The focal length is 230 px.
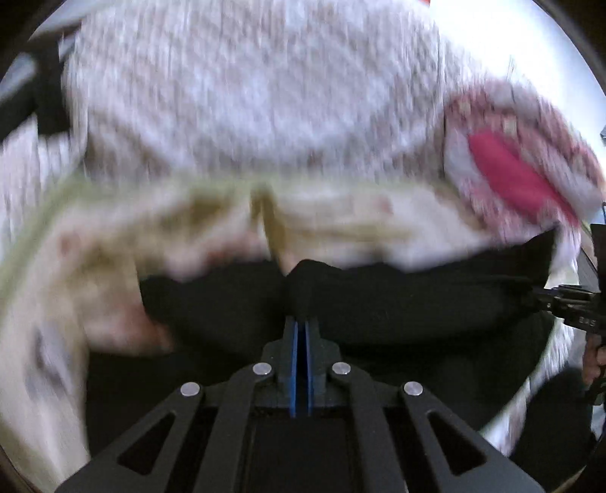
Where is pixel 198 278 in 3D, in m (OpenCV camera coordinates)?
(-0.072, 0.014, 0.155)

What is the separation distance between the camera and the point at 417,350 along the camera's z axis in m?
0.134

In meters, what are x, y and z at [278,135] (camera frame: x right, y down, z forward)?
(-0.039, -0.230, 0.386)

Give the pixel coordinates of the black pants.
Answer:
(398, 299)

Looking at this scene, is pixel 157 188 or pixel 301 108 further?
pixel 301 108

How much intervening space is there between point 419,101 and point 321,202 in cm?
38.1

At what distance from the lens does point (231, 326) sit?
12.9 cm

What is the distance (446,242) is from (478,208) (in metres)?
0.220

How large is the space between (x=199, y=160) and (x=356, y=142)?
313mm

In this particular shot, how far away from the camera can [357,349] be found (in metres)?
0.125

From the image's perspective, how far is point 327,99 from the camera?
370 millimetres

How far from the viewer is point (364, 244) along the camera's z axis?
0.297 metres

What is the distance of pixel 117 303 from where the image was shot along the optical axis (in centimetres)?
17.1

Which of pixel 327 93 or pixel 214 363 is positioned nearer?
pixel 214 363

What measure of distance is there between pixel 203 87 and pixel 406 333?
462mm

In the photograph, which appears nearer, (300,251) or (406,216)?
(300,251)

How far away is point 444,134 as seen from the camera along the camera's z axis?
18.12 inches

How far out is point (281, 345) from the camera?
0.084 m
